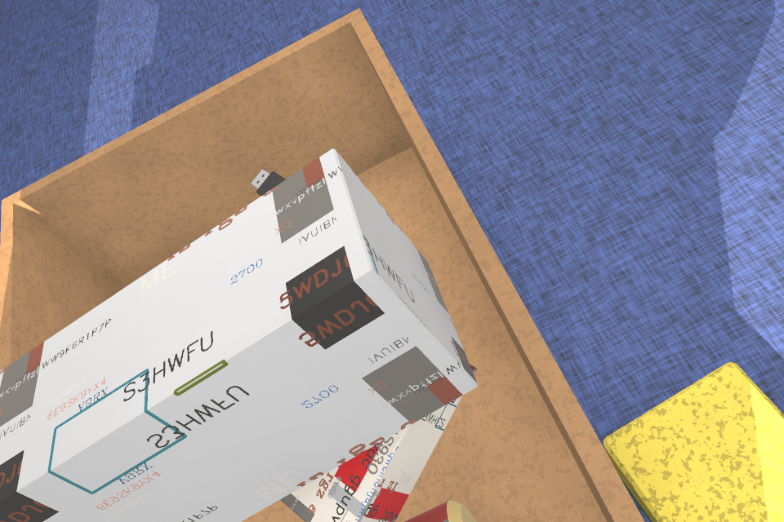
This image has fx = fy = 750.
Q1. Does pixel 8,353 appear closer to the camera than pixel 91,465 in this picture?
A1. no

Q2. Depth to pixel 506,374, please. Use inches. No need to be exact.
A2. 17 in

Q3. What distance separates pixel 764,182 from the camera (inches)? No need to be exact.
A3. 17 in

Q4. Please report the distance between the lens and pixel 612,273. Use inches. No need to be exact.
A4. 17 in

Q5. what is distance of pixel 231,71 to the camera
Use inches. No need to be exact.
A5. 27 in

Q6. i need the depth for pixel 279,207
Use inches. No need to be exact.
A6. 12 in

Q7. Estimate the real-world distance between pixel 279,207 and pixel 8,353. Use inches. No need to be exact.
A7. 8 in

